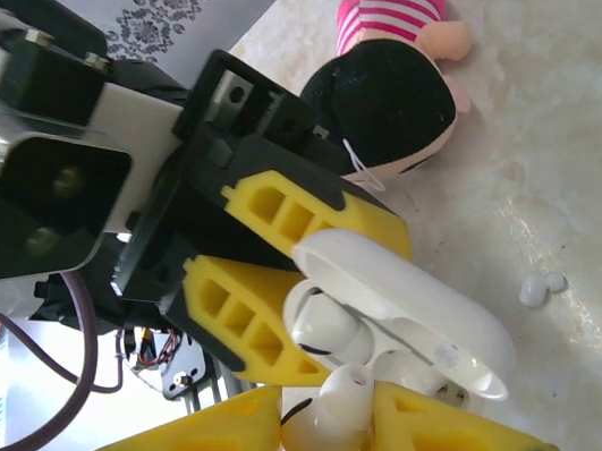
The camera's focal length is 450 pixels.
What's the as-the-crow-flies distance from point [565, 105] to point [429, 298], in inches? A rough figure will do. Leave out the unit.
10
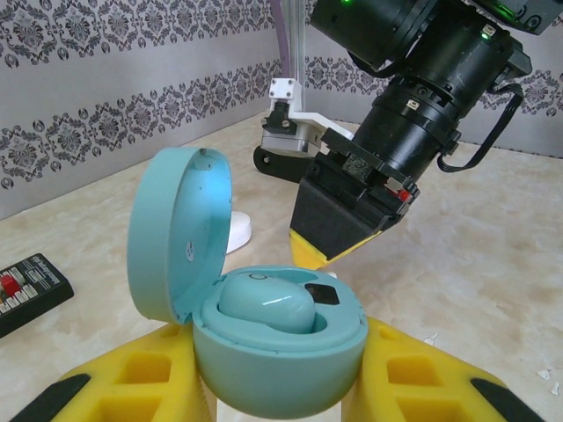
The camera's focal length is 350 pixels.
What's the as-the-crow-flies distance from point [59, 300] to point [192, 50], in inches? A rough figure will do. Leave out the unit.
18
